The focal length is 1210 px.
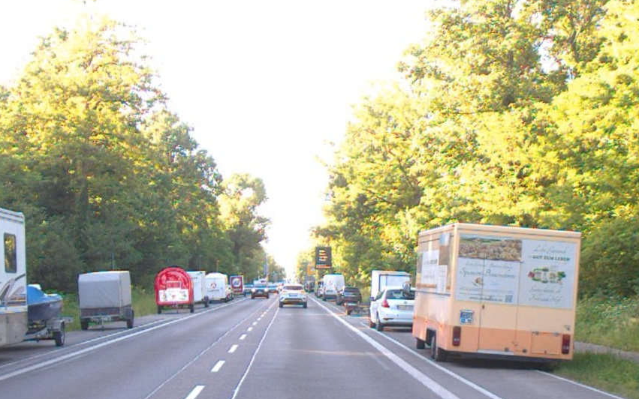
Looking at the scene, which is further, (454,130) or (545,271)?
(454,130)

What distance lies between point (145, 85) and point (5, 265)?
47.3 m

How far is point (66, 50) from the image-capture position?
2834 inches

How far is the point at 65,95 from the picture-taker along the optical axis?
73.9 m

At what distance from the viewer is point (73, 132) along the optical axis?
2914 inches

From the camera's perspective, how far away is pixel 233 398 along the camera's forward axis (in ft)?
52.4

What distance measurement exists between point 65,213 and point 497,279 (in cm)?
5990

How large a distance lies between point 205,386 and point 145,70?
193 feet

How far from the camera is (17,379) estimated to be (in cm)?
1986

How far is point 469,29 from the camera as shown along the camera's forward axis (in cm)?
6310

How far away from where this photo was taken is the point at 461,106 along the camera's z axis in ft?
206

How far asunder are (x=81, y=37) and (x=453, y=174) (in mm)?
24225

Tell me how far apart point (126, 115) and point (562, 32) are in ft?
91.3

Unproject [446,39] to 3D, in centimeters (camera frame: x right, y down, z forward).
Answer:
(680, -818, 6568)

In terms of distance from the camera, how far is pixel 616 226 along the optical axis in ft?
126

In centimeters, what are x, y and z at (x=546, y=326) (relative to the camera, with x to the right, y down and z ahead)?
(444, 237, 2366)

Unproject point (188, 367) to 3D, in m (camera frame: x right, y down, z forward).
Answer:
(-2.39, 2.92, 21.97)

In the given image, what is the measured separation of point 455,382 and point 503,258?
196 inches

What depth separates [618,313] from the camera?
115ft
